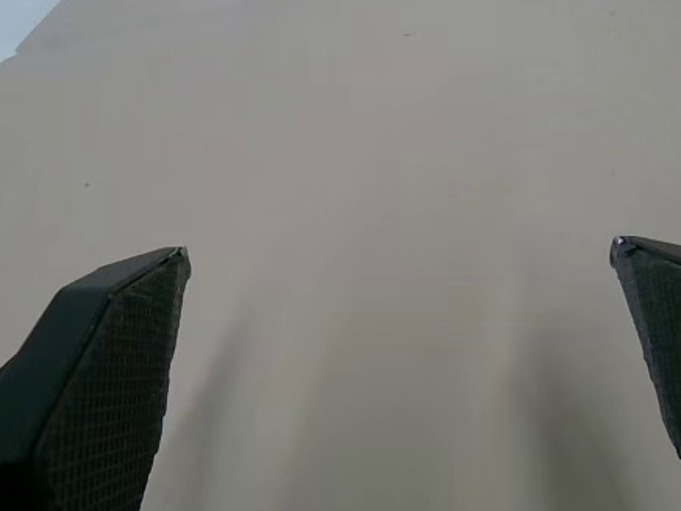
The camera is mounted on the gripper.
1. the point at (x=477, y=444) further than 7 cm from cam
Yes
2. Give the depth of the point at (x=216, y=468) relative to the camera. [centimeters]
13.6 cm
3. What's the distance from my viewpoint to the point at (x=542, y=403), in centimeters?
12.8 cm
